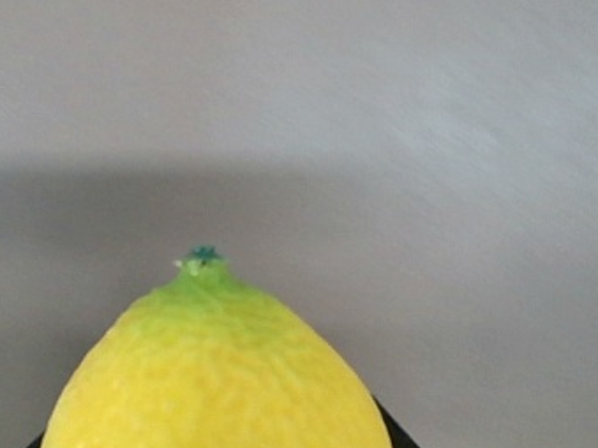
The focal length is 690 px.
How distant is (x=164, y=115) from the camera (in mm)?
244

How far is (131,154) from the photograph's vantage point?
0.246 m

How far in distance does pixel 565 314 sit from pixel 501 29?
105 mm

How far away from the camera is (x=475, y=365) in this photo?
0.254 metres

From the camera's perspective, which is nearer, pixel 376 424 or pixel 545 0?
pixel 376 424

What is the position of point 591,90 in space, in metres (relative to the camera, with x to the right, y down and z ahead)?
(0.104, -0.047, 0.241)

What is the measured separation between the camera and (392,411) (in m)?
0.256

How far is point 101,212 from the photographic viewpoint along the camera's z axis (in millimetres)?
249

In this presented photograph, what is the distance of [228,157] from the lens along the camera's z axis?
0.805 feet

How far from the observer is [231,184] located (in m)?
0.247

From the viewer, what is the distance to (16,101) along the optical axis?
0.244m

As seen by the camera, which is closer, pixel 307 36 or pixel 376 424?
pixel 376 424

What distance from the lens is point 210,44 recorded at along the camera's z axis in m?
0.240

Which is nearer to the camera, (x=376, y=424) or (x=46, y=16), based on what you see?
(x=376, y=424)

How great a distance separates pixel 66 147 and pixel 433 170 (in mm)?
133

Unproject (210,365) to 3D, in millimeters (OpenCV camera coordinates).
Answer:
(-14, 22, 110)

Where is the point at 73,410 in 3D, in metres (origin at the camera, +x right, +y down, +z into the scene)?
(-0.037, 0.030, 0.114)

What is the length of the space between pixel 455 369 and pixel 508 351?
0.020 metres

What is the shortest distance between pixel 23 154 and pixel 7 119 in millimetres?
14

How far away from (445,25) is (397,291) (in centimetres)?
9.7

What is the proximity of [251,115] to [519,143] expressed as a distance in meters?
0.096
